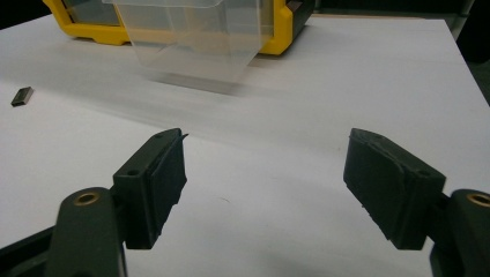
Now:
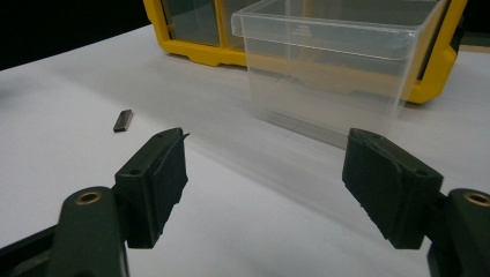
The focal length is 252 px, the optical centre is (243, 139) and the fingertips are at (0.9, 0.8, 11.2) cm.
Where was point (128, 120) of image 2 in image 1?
[27, 95]
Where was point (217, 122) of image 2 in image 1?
[116, 88]
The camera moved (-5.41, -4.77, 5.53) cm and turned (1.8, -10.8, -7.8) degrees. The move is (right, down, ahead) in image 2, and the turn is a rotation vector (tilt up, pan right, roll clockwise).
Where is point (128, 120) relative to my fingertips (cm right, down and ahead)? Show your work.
Same point in image 1: (27, 95)
Lens distortion: small
Without the rotation = (27, 95) rotated by (-1.8, 10.8, 7.8) degrees = (106, 86)
Parallax in y = 86 - 120 = -34 px
Pixels from centre = 86 - 139 = -53 px
Depth = (focal length * move down - pixels from centre * move ahead) / parallax = (252 * (-4.77) - (-53) * 5.53) / (-34) = (-1202.04 - (-293.09)) / (-34) = -908.95 / (-34) = 26.7 cm
Right of the camera = (x - centre x) * depth / focal length = (128 - 243) * 26.7 / 252 = -12.2 cm
Down from the camera = (y - centre y) * depth / focal length = (120 - 139) * 26.7 / 252 = -2.0 cm
Offset = (right, down, depth) - fingertips = (-12.2, -2.0, 26.7) - (0.9, 0.8, 11.2) = (-13.1, -2.8, 15.5) cm
Between the fingers? no
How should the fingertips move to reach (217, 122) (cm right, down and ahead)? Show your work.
Same point in image 1: (116, 88)
Lens distortion: small
Without the rotation = (116, 88) rotated by (-1.8, 10.8, 7.8) degrees = (178, 87)
Parallax in x = 178 - 217 = -39 px
Pixels from centre = 178 - 243 = -65 px
Depth = (focal length * move right - pixels from centre * move ahead) / parallax = (252 * (-5.41) - (-65) * 5.53) / (-39) = (-1363.32 - (-359.45)) / (-39) = -1003.87 / (-39) = 25.7 cm
Right of the camera = (x - centre x) * depth / focal length = (217 - 243) * 25.7 / 252 = -2.7 cm
Down from the camera = (y - centre y) * depth / focal length = (122 - 139) * 25.7 / 252 = -1.7 cm
Offset = (right, down, depth) - fingertips = (-2.7, -1.7, 25.7) - (0.9, 0.8, 11.2) = (-3.6, -2.5, 14.5) cm
Between the fingers? no
